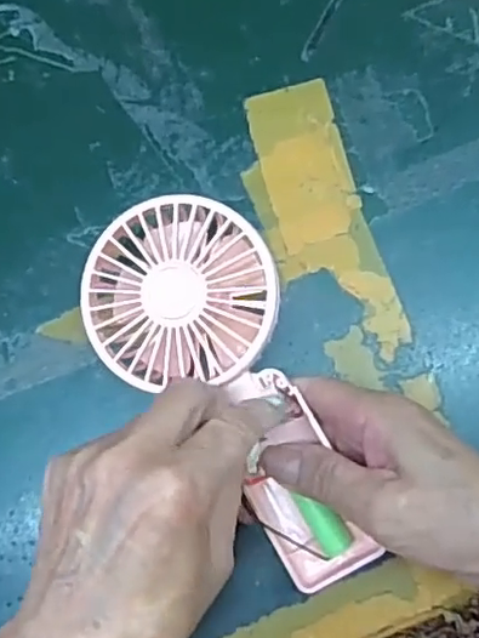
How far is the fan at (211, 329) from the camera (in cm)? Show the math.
Opposite edges: (154, 198), (305, 593)
Physical span ≈ 18.8 cm
Apparent span = √((305 - 154)² + (593 - 198)²) = 423 px
Focal length ≈ 710 px
Depth = focal length · physical span / apparent span = 710 · 18.8 / 423 = 31.6 cm
